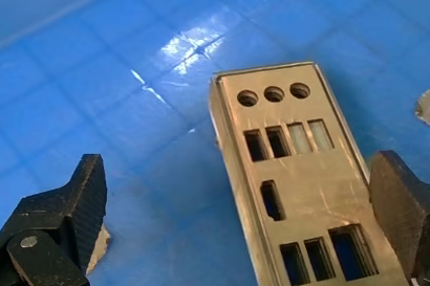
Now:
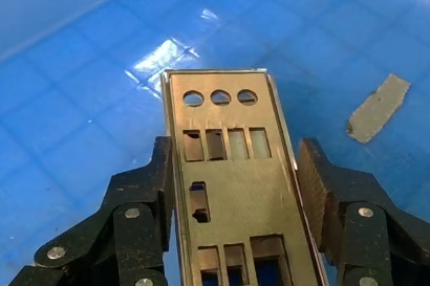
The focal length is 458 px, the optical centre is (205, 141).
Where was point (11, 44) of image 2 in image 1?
[65, 3]
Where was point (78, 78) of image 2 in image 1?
[133, 41]
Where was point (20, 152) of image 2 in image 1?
[73, 113]
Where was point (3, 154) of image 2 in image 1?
[56, 115]
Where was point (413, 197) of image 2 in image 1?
out of view
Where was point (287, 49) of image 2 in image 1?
[353, 25]
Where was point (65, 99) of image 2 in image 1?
[120, 62]
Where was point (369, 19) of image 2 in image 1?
out of view
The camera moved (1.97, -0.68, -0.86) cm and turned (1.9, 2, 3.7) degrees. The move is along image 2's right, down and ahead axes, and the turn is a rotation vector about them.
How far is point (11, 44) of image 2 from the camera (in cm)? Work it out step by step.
Same point in image 1: (65, 3)
Lens distortion: small
With the camera's turn undone = (65, 3) rotated by (-1.9, -2, -3.7) degrees = (41, 28)
Disparity in x = 41 - 11 = 30 px
Pixels from centre = 41 - 205 = -164 px
Depth = (focal length * move right - pixels from centre * move ahead) / disparity = (458 * 1.97 - (-164) * (-0.86)) / 30 = (902.26 - 141.04) / 30 = 761.22 / 30 = 25.4 cm
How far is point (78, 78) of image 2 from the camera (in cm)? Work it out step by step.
Same point in image 1: (133, 41)
Lens distortion: small
With the camera's turn undone = (133, 41) rotated by (-1.9, -2, -3.7) degrees = (111, 62)
Disparity in x = 111 - 78 = 33 px
Pixels from centre = 111 - 205 = -94 px
Depth = (focal length * move right - pixels from centre * move ahead) / disparity = (458 * 1.97 - (-94) * (-0.86)) / 33 = (902.26 - 80.84) / 33 = 821.42 / 33 = 24.9 cm
